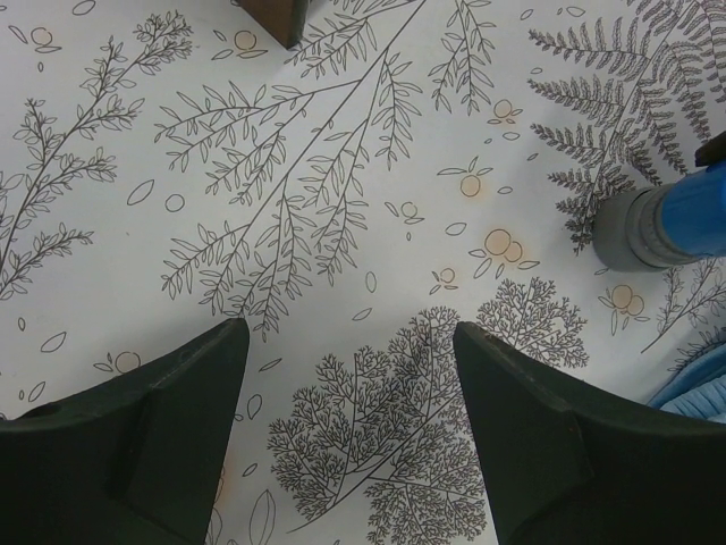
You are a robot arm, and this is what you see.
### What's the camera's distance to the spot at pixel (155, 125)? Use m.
In this image, the depth of the spot at pixel (155, 125) is roughly 0.149 m.

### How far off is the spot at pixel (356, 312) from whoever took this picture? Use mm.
The estimated depth of the spot at pixel (356, 312) from the camera is 161 mm.

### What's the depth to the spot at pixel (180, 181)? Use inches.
The estimated depth of the spot at pixel (180, 181) from the camera is 5.9 in.

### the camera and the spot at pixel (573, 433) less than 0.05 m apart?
No.

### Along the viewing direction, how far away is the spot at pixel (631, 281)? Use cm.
From the viewpoint of this photo, the spot at pixel (631, 281) is 18.3 cm away.

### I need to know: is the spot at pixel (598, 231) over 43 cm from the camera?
No.

